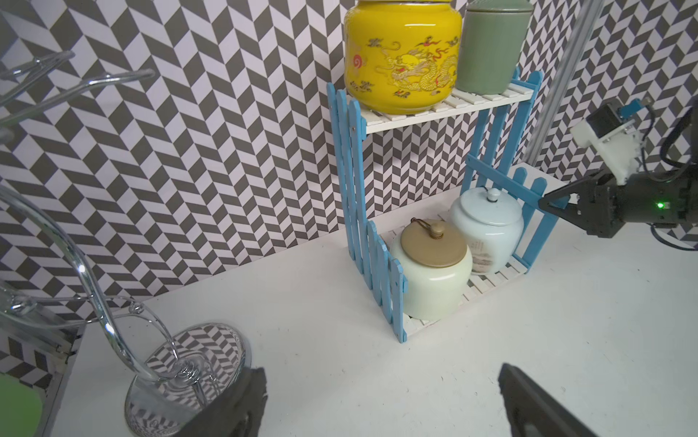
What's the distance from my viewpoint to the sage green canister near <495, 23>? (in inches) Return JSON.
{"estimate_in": 11.8}

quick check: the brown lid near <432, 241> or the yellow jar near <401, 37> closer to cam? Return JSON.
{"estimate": "yellow jar"}

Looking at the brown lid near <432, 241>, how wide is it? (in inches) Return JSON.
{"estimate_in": 2.7}

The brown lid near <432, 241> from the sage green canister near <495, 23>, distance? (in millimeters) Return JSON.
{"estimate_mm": 267}

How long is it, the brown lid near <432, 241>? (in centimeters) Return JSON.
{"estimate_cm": 9.6}

